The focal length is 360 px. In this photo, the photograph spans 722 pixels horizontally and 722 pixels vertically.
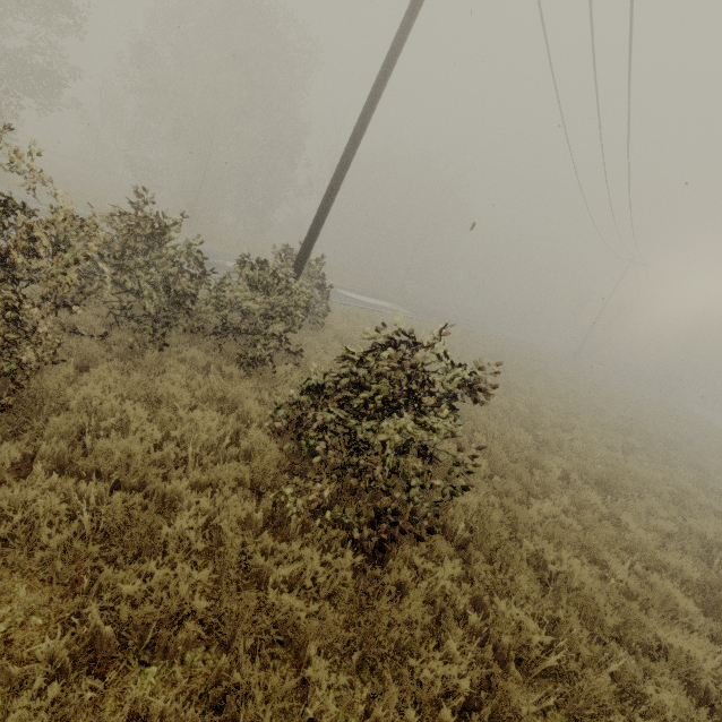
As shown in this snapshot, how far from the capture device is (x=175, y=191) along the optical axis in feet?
83.3

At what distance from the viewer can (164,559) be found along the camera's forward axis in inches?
139

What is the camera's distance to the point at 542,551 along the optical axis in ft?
19.8

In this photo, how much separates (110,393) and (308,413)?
3.13m

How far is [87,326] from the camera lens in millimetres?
6954

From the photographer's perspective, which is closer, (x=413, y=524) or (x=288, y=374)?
(x=413, y=524)

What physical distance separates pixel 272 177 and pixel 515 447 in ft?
96.3

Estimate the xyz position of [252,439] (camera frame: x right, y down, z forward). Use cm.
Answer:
(-166, 120, 555)

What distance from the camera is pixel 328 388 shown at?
5.21 meters

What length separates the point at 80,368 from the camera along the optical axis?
250 inches

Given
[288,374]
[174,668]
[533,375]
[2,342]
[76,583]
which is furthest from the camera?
[533,375]

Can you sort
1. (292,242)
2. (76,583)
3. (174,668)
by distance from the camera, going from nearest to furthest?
(174,668) → (76,583) → (292,242)

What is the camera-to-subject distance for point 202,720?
2.64 m

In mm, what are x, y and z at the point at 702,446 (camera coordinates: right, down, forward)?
(19776, 4941, 21012)

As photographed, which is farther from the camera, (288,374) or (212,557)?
(288,374)

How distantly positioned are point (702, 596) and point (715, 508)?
7199 mm

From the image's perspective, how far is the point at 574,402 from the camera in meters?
17.0

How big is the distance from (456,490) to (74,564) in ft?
13.7

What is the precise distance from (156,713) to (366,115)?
9.10 m

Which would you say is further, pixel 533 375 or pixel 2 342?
pixel 533 375
